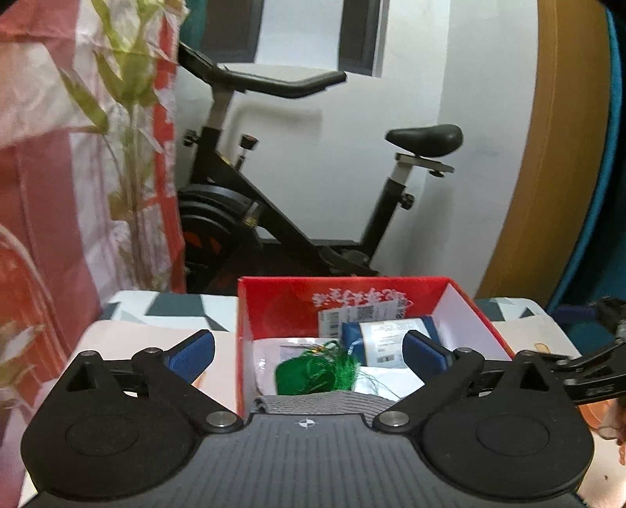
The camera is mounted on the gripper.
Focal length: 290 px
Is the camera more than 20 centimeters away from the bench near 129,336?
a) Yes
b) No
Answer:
a
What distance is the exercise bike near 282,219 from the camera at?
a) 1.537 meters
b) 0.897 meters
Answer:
b
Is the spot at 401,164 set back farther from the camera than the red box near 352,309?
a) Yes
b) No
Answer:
a
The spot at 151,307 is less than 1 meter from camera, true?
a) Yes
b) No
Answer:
a
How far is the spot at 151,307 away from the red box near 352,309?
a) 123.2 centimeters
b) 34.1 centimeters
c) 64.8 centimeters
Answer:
b
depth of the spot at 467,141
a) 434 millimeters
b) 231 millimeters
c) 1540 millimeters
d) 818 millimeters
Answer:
d
